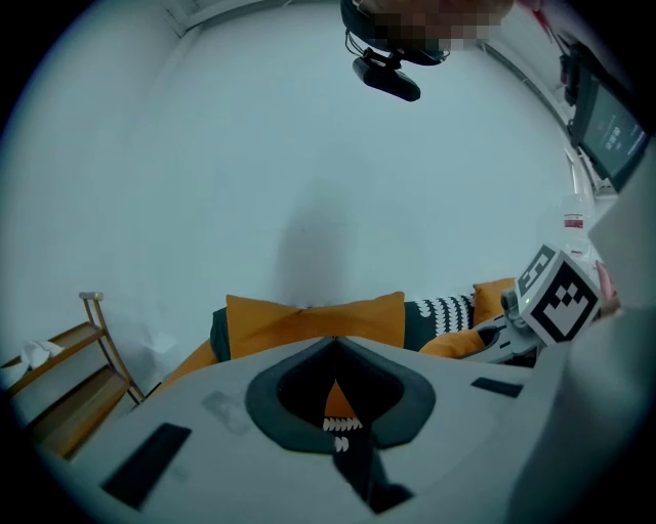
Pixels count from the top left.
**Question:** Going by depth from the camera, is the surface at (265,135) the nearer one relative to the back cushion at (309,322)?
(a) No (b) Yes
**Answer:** (a)

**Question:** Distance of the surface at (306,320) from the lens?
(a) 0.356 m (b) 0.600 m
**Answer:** (a)

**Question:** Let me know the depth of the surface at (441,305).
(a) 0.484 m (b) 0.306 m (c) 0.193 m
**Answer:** (a)

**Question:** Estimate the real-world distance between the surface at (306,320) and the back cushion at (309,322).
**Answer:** 0.007 m

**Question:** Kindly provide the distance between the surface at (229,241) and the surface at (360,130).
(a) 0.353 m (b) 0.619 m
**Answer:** (b)

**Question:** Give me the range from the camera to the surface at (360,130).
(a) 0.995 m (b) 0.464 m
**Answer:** (b)

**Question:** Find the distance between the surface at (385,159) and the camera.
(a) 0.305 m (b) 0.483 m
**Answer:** (b)

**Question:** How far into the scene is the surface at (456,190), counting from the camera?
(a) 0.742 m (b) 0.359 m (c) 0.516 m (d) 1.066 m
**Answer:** (c)

